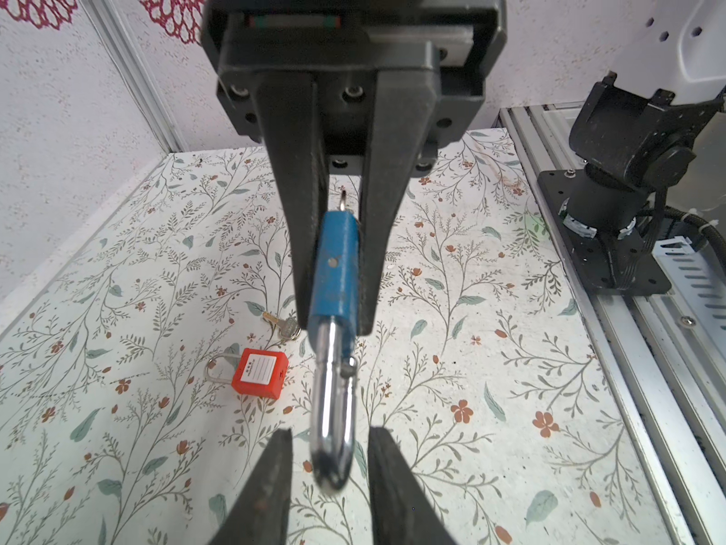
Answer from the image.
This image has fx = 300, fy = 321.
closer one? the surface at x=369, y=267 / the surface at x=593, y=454 the surface at x=369, y=267
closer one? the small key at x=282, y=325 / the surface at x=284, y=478 the surface at x=284, y=478
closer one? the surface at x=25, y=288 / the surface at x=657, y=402 the surface at x=657, y=402
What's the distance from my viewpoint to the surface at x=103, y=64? 539mm
